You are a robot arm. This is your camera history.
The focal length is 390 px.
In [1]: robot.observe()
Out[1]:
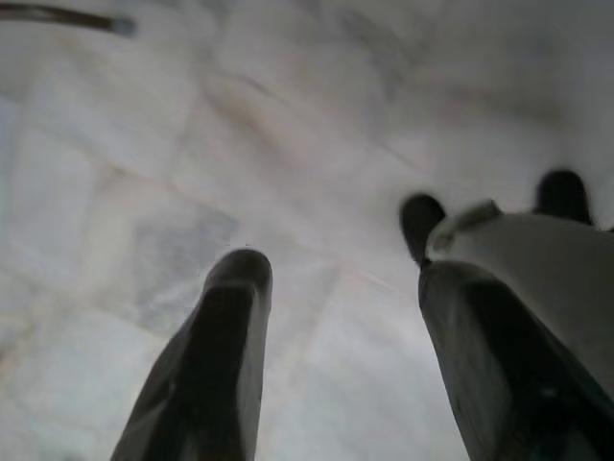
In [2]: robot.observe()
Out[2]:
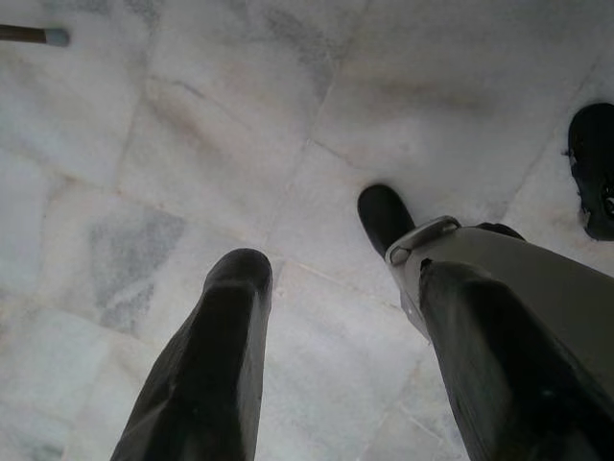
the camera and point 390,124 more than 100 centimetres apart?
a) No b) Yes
a) No

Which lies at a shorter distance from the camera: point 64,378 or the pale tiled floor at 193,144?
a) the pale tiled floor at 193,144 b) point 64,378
a) the pale tiled floor at 193,144

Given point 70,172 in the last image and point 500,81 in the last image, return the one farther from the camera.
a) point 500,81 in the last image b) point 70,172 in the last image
b) point 70,172 in the last image

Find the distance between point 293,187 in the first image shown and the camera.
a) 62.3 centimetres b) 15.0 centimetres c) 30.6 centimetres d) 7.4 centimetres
a) 62.3 centimetres

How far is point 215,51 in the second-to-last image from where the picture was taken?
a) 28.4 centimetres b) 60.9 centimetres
b) 60.9 centimetres

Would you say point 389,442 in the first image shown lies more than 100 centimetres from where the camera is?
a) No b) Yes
a) No

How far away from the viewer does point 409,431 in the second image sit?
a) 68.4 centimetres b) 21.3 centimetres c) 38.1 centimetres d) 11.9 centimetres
a) 68.4 centimetres

